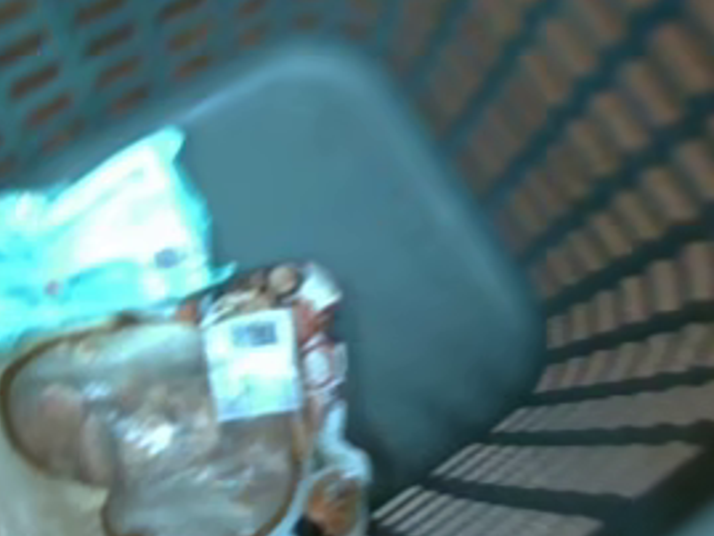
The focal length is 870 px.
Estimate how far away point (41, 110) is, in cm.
38.2
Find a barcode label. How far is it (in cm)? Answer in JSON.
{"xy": [250, 340], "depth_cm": 40.5}
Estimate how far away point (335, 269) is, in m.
0.442
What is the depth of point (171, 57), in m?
0.406
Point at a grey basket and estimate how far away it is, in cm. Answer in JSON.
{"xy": [627, 115], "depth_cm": 32.1}
